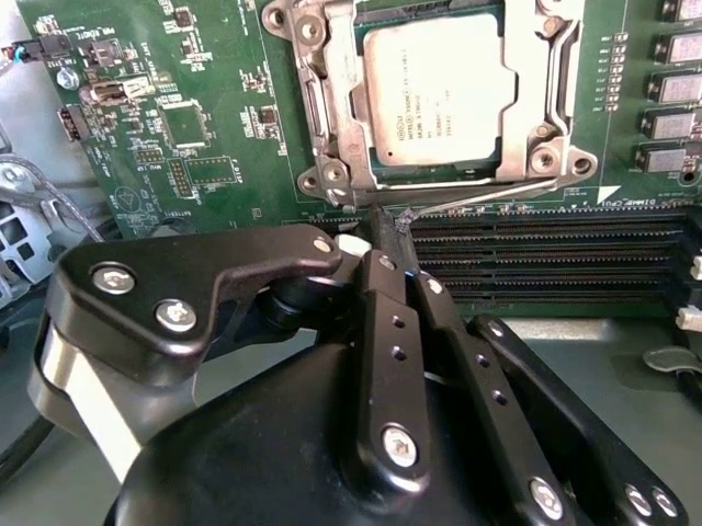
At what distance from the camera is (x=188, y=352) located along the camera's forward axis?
2.66 inches

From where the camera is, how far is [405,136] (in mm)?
140

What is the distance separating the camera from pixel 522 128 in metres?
0.13

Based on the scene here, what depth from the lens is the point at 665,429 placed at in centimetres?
13.4

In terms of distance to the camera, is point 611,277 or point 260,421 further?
point 611,277

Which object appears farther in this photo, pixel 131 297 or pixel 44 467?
pixel 44 467

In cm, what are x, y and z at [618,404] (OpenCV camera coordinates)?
(9.0, 4.8, 14.4)

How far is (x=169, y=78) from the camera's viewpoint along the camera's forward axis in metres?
0.15

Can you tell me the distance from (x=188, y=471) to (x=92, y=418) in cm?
2.5

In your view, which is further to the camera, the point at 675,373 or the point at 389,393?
the point at 675,373

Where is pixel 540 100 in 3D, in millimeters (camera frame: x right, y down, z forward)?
(57, -48, 129)

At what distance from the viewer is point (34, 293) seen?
8.91 inches

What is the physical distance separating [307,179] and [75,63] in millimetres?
96

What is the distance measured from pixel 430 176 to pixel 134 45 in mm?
114

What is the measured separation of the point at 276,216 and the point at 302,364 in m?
0.11

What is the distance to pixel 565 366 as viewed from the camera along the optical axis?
0.16m

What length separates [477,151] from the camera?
13.9 cm
